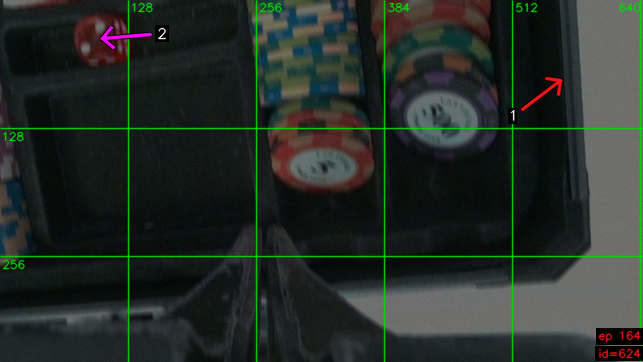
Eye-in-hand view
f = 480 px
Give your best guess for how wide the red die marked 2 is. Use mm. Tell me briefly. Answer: I'd say 23 mm.
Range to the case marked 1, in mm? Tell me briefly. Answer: Looks like 150 mm.
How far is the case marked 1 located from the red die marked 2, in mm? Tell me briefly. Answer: They're about 166 mm apart.
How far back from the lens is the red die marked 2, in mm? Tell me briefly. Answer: Somewhere near 190 mm.
